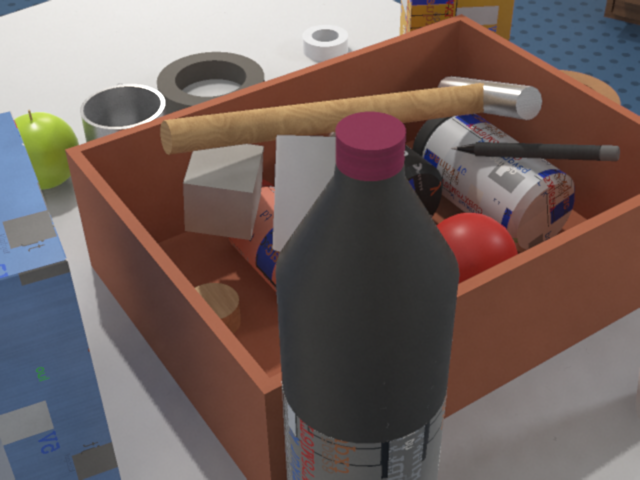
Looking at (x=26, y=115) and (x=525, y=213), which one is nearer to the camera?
(x=525, y=213)

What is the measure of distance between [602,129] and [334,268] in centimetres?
44.7

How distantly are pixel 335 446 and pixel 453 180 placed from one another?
390mm

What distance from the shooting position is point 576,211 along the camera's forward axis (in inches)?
33.59

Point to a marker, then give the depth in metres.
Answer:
[542, 151], 0.766 metres

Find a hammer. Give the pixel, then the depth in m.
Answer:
[333, 111], 0.734 m

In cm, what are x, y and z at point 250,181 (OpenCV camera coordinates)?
(-5.2, -4.4, 71.1)

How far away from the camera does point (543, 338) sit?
2.287 feet

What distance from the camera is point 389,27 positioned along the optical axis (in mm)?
1138

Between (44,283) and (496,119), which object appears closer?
(44,283)

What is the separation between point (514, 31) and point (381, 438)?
2.20 m

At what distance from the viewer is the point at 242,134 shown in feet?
2.30

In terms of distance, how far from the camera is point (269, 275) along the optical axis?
743 millimetres

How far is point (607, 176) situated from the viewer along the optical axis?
80.3cm

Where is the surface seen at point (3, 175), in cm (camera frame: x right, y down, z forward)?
(-18.6, -3.8, 55.4)

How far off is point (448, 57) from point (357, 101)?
19.9 cm

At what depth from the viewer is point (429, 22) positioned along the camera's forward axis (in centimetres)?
92.5

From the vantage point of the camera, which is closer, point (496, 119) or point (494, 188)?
point (494, 188)

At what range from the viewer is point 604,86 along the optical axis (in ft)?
3.22
